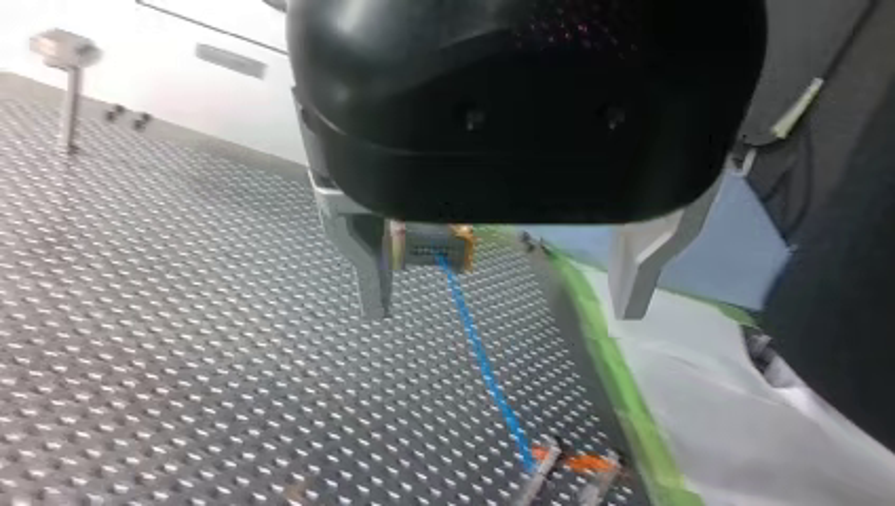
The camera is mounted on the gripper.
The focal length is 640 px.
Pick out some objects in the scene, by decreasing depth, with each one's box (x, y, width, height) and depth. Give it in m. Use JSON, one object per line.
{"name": "white hammer-shaped post", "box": [30, 30, 71, 124], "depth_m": 0.541}
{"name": "green tape", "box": [551, 253, 152, 253], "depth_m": 0.517}
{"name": "orange and gray connector", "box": [391, 221, 84, 51], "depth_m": 0.409}

